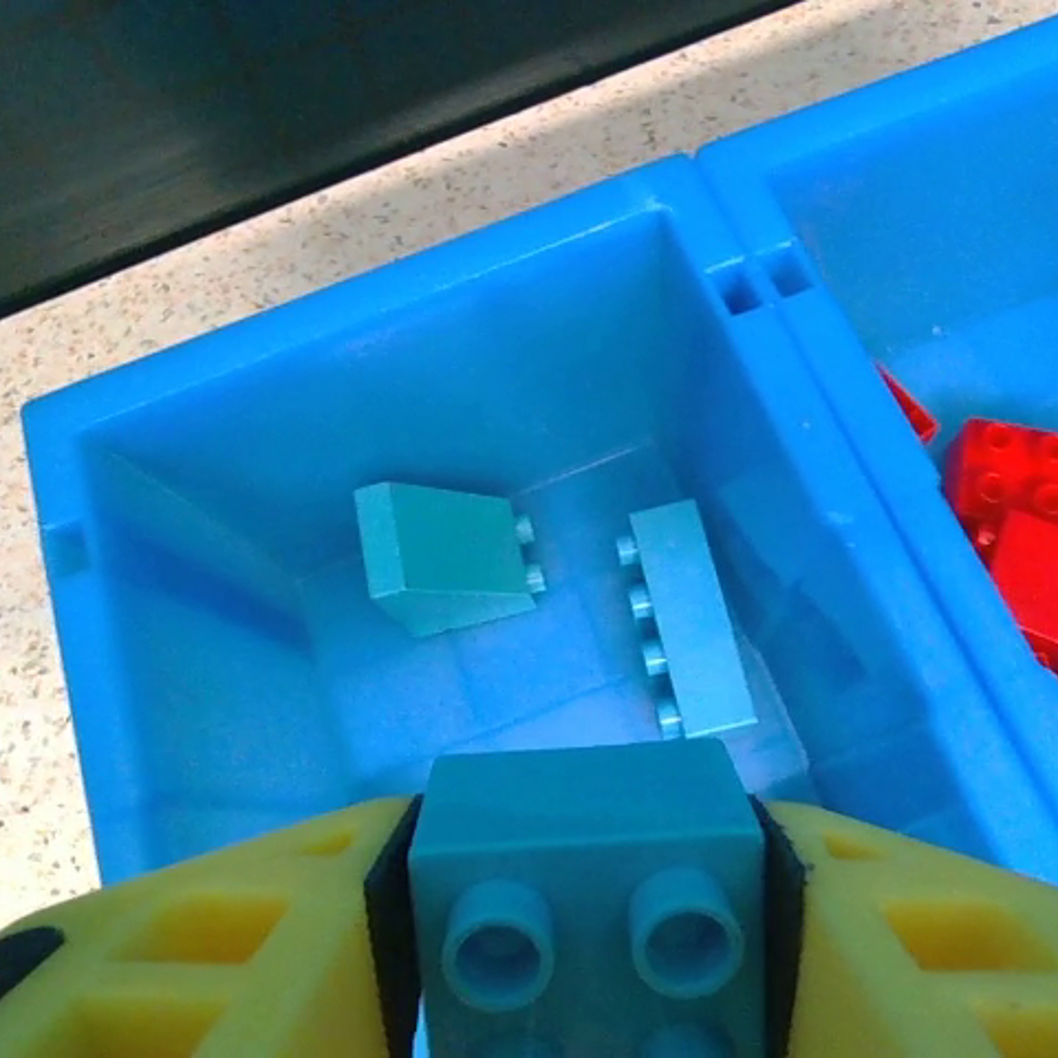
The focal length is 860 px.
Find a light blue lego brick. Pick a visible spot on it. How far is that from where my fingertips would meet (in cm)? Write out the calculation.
Where the fingertips would meet: at (586, 843), depth ~ 9.3 cm
Light blue lego brick: at (587, 880), depth ~ 7.8 cm
Ahead = object depth - fingertip depth = 7.8 - 9.3 = -1.5 cm
Right of the fingertips ~ 0.0 cm
Down from the fingertips ~ -0.2 cm
Distance = sqrt(ahead**2 + right**2 + down**2) = sqrt((-1.5)**2 + 0.0**2 + (-0.2)**2) = 1.5 cm
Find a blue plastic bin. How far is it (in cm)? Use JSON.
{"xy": [1032, 221], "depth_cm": 24.0}
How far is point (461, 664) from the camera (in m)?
0.262
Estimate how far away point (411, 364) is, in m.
0.195
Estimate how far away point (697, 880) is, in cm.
7.7
